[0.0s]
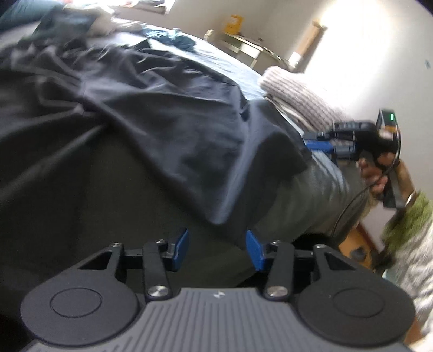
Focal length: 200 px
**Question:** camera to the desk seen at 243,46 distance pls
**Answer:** 65.9 in.

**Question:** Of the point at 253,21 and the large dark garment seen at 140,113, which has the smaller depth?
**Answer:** The large dark garment seen at 140,113.

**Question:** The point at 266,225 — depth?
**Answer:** 8.9 in.

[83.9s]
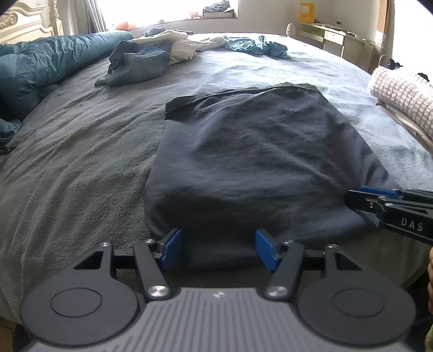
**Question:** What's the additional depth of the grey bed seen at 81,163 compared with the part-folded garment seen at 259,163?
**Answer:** 1.9 in.

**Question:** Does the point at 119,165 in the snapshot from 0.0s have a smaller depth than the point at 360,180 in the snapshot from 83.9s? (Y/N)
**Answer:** Y.

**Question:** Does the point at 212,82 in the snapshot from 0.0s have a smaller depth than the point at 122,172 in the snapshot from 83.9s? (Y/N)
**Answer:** N.

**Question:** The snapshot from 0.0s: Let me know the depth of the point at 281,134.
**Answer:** 9.0 in.

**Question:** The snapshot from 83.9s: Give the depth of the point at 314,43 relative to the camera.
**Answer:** 58.8 in.

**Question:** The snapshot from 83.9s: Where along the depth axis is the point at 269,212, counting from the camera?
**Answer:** 6.4 in.

